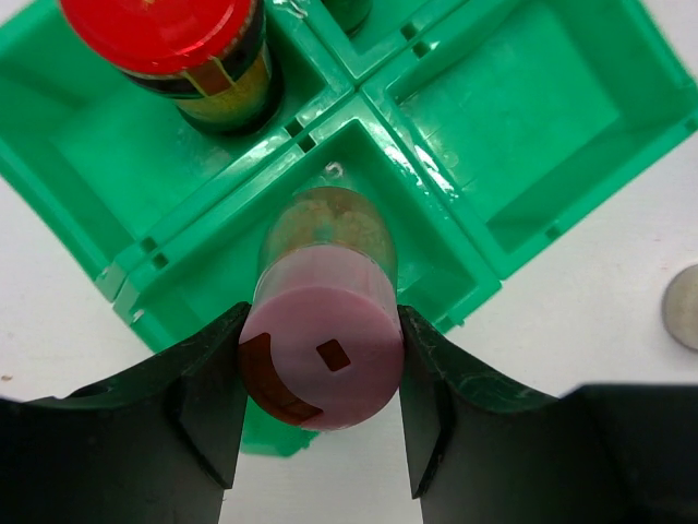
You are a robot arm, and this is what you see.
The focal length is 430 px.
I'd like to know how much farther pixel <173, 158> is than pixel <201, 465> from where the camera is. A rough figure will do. 18 cm
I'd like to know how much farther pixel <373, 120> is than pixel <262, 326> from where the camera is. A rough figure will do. 9 cm
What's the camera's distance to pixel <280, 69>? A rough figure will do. 25 cm
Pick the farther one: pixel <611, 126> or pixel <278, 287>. pixel <611, 126>
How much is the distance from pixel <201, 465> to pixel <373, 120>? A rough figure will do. 16 cm
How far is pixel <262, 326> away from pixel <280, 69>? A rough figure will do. 19 cm
